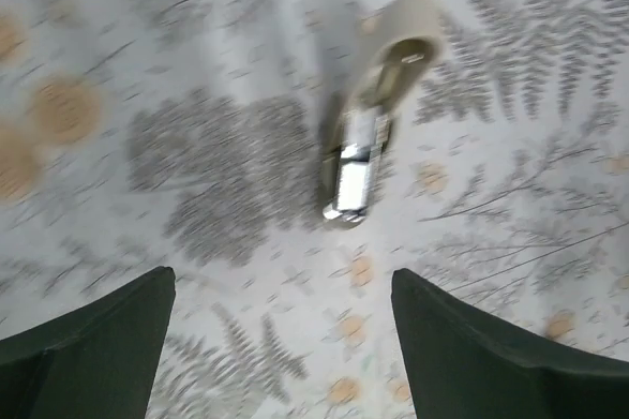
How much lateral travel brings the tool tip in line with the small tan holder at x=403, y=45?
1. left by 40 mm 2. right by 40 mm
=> 2
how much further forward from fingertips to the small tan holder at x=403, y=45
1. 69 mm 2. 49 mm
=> 2
